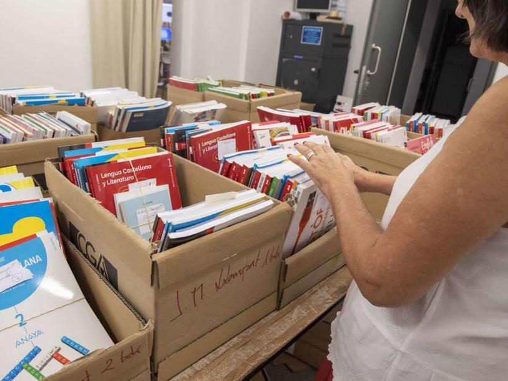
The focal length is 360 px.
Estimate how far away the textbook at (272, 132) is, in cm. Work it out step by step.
Edge pixels: (252, 136), (297, 129)
True span ≈ 18.0 cm
Apparent span = √((297 - 252)² + (136 - 129)²) = 46 px
Depth = focal length · true span / apparent span = 360 · 18.0 / 46 = 140.9 cm
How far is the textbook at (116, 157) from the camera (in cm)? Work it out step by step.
Edge pixels: (81, 188), (155, 146)
True span ≈ 23.8 cm
Apparent span = √((155 - 81)² + (188 - 146)²) = 85 px
Depth = focal length · true span / apparent span = 360 · 23.8 / 85 = 100.8 cm
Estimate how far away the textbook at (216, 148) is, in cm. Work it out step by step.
Edge pixels: (188, 158), (252, 131)
True span ≈ 25.2 cm
Apparent span = √((252 - 188)² + (158 - 131)²) = 69 px
Depth = focal length · true span / apparent span = 360 · 25.2 / 69 = 131.5 cm
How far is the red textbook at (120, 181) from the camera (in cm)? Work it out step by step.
Edge pixels: (88, 192), (177, 177)
True span ≈ 26.3 cm
Apparent span = √((177 - 88)² + (192 - 177)²) = 90 px
Depth = focal length · true span / apparent span = 360 · 26.3 / 90 = 105.2 cm
